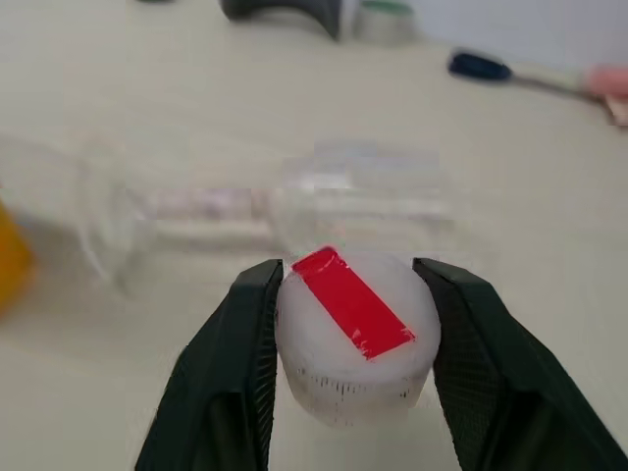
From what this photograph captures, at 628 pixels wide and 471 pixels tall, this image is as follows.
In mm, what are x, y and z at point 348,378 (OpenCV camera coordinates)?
(7, 26, 72)

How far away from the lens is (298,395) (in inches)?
3.33

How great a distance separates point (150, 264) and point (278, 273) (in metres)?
0.139

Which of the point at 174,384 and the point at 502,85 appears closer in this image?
the point at 174,384

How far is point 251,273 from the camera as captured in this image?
9.0 centimetres

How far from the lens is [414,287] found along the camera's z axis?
8.5cm

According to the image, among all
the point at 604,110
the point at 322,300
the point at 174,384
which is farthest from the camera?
the point at 604,110

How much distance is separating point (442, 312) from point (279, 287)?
0.120ft

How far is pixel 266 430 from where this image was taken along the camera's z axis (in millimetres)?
66

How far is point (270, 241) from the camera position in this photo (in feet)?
0.745

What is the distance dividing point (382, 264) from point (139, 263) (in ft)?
0.530

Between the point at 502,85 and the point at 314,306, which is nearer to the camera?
the point at 314,306

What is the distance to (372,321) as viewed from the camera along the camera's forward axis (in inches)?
3.05

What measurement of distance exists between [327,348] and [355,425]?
2.0 cm

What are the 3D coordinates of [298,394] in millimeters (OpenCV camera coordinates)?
(-2, 35, 84)

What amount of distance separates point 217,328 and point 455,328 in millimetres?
45

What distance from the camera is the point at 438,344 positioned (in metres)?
0.079

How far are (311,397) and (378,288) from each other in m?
0.027

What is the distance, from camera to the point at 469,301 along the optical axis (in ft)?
0.237

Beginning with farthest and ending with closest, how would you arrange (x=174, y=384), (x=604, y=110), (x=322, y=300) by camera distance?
(x=604, y=110) → (x=322, y=300) → (x=174, y=384)

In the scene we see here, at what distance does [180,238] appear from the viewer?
22.3cm

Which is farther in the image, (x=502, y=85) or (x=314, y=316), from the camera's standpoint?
(x=502, y=85)

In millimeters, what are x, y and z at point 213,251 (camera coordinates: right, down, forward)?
(-54, 9, 218)
